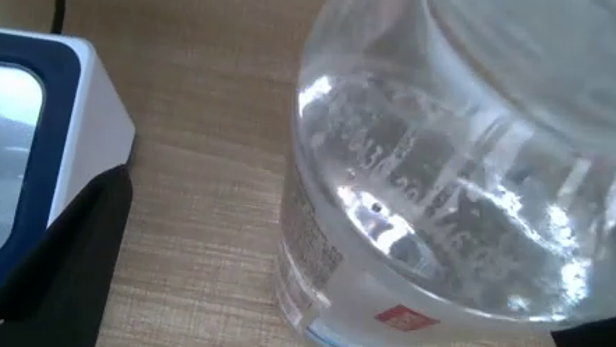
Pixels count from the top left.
### Depth reading at the spot at pixel (35,13)?
24 centimetres

### Give me the depth of the spot at pixel (163,223).
20 centimetres

### Depth estimate for the spot at pixel (223,55), please.
24 centimetres

